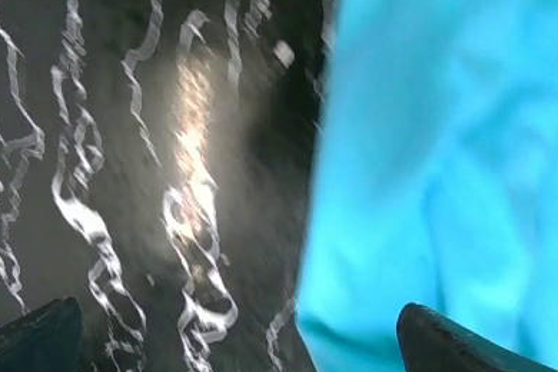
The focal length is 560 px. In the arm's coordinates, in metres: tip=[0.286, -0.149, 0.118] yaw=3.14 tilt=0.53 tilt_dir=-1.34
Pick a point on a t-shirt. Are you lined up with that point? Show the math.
T-shirt: at (502, 156)
Spot straight below the gripper: (276, 206)
Offset right in the picture ≈ 0.089 m
Offset up in the picture ≈ 0.029 m
Picture right, in the arm's axes = (cos(yaw), sin(yaw)) = (cos(3.14), sin(3.14)) = (-1.000, 0.002)
Picture up, in the arm's axes = (-sin(yaw), cos(yaw)) = (-0.002, -1.000)
Move = offset right · picture right + offset up · picture up = 0.089 · (-1.000, 0.002) + 0.029 · (-0.002, -1.000) = (-0.089, -0.029) m
Goal = tip + move = (0.286, -0.149) + (-0.089, -0.029) = (0.197, -0.178) m
Distance to move = √((-0.089)² + (-0.029)²) = 0.094 m
Lined up (within 0.02 m)? 0.094 ≥ 0.02, so no
